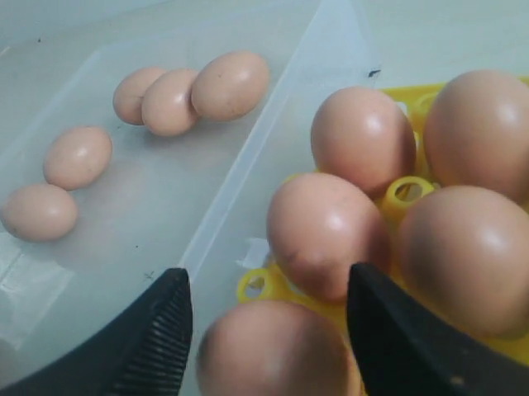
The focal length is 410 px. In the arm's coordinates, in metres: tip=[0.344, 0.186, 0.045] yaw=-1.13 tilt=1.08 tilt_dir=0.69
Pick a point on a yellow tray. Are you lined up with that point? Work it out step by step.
Yellow tray: pixel (267, 280)
Spot straight below the gripper: (268, 296)
Error right in the picture: about -0.011 m
Error up in the picture: about 0.019 m
Picture right, in the arm's axes = (cos(yaw), sin(yaw)) = (cos(-1.13), sin(-1.13)) = (0.427, -0.904)
Picture up, in the arm's axes = (-sin(yaw), cos(yaw)) = (0.904, 0.427)
Move = error right * picture right + error up * picture up = -0.011 * (0.427, -0.904) + 0.019 * (0.904, 0.427) = (0.012, 0.018) m
Target = tip + move = (0.344, 0.186) + (0.012, 0.018) = (0.356, 0.204) m
Length of the move = sqrt(0.012^2 + 0.018^2) = 0.022 m
Lined up (within 0.02 m)? 0.022 >= 0.02, so no
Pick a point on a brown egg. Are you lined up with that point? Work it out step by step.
Brown egg: pixel (326, 227)
Spot straight below the gripper: (268, 296)
Error right in the picture: about 0.019 m
Error up in the picture: about 0.020 m
Picture right, in the arm's axes = (cos(yaw), sin(yaw)) = (cos(-1.13), sin(-1.13)) = (0.427, -0.904)
Picture up, in the arm's axes = (-sin(yaw), cos(yaw)) = (0.904, 0.427)
Move = error right * picture right + error up * picture up = 0.019 * (0.427, -0.904) + 0.020 * (0.904, 0.427) = (0.026, -0.009) m
Target = tip + move = (0.344, 0.186) + (0.026, -0.009) = (0.370, 0.177) m
Length of the move = sqrt(0.026^2 + (-0.009)^2) = 0.028 m
Lined up (within 0.02 m)? 0.028 >= 0.02, so no
